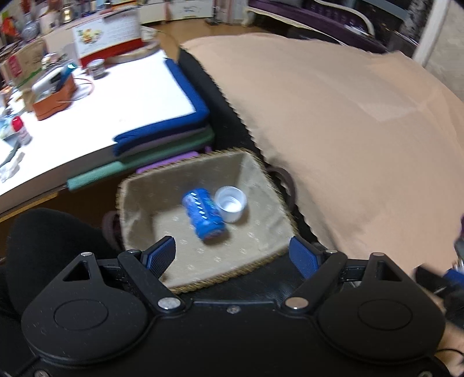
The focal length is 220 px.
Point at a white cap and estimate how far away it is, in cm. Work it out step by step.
Pixel: (231, 203)
Edges: (222, 186), (240, 217)
Span in pixels = sqrt((240 - 222)**2 + (217 - 186)**2) = 36 px
Actual span ~ 6.1 cm
Distance from the camera = focal length * actual span / span in pixels = 220 * 6.1 / 36 = 37.3 cm
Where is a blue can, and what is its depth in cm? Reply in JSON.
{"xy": [204, 215], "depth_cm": 33.5}
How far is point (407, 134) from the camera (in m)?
0.342
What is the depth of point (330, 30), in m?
1.231
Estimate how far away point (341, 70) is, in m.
0.513
